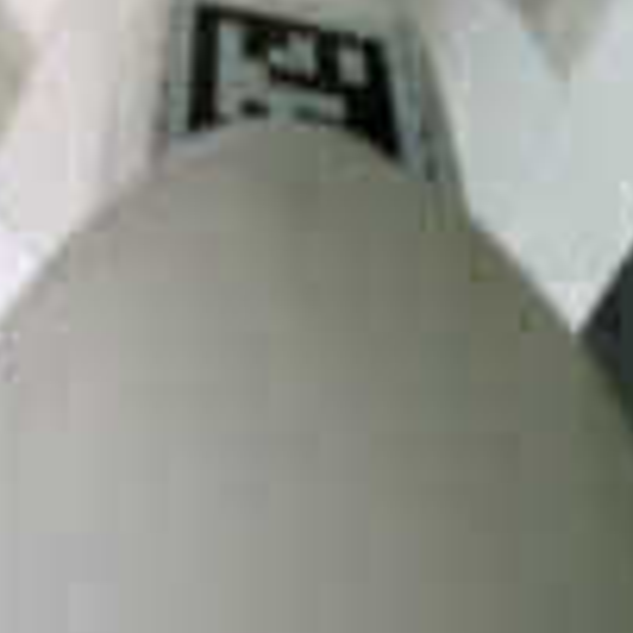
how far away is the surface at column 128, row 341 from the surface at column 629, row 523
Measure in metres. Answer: That's roughly 0.035 metres.
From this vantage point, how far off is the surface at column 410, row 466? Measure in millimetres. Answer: Close to 64 millimetres.
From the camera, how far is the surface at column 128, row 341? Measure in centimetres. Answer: About 6.5 centimetres.
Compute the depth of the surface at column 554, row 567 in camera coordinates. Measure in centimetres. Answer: Roughly 6.5 centimetres.
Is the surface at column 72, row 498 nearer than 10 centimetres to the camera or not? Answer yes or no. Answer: yes
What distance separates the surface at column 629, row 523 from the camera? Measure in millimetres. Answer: About 70 millimetres from the camera.
